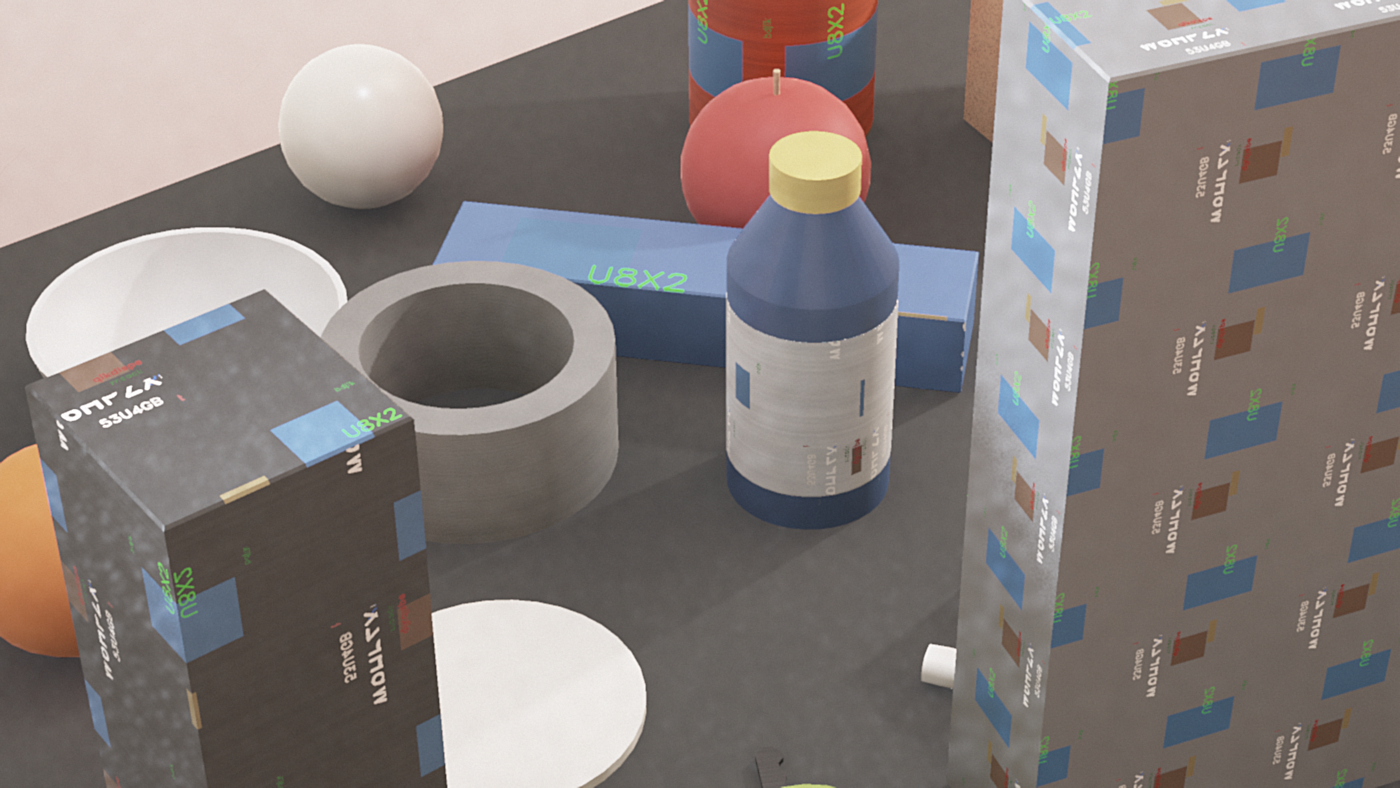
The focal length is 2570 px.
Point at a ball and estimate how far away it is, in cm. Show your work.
Position in the image: (360, 126)
Opposite edges: (302, 68), (418, 184)
Apparent span = sqrt((418 - 302)**2 + (184 - 68)**2) = 164 px
Physical span ~ 6.5 cm
Distance = focal length * physical span / apparent span = 2570 * 6.5 / 164 = 101.9 cm
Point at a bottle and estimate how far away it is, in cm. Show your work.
Position in the image: (811, 343)
Opposite edges: (806, 529), (817, 132)
Apparent span = sqrt((817 - 806)**2 + (529 - 132)**2) = 397 px
Physical span ~ 14.2 cm
Distance = focal length * physical span / apparent span = 2570 * 14.2 / 397 = 91.9 cm
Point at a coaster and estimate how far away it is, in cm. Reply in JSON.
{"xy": [533, 696], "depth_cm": 82.5}
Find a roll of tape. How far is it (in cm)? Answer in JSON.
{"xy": [501, 348], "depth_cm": 95.1}
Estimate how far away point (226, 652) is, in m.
0.621
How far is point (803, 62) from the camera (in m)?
1.047
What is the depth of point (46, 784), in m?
0.800
